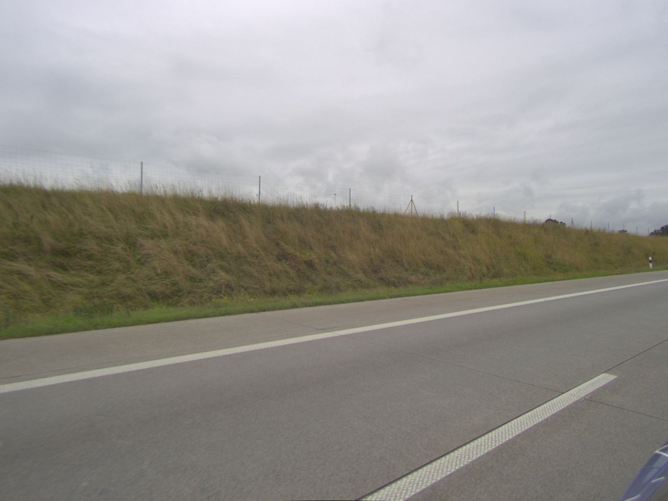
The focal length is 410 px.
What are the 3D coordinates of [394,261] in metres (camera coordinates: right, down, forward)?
(2.85, 0.51, 19.37)

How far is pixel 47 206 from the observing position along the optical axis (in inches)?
515

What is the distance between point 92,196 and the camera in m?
14.5

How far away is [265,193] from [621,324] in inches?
582

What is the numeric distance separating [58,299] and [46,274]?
0.98 m

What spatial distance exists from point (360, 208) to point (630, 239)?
40.8 m

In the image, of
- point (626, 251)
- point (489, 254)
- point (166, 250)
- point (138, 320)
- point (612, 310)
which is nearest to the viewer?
point (138, 320)

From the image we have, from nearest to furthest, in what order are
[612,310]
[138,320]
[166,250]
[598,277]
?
[138,320]
[612,310]
[166,250]
[598,277]

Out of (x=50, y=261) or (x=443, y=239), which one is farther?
(x=443, y=239)

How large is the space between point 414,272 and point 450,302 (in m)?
7.94

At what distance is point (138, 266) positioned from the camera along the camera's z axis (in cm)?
1242

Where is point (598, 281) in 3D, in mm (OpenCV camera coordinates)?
(11875, 1323, 18592)

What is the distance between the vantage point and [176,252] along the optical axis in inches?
530

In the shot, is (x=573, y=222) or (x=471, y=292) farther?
(x=573, y=222)

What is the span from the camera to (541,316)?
8.96 m

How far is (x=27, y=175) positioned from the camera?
13.7 meters

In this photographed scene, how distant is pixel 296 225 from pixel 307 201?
9.25 feet

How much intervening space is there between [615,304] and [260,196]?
14.0m

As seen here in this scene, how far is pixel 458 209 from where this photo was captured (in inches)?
1130

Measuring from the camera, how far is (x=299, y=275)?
15.4 m

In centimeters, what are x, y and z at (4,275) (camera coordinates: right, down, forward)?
(-810, 59, 1024)

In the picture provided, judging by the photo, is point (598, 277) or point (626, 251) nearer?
point (598, 277)

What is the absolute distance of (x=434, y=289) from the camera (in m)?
13.9
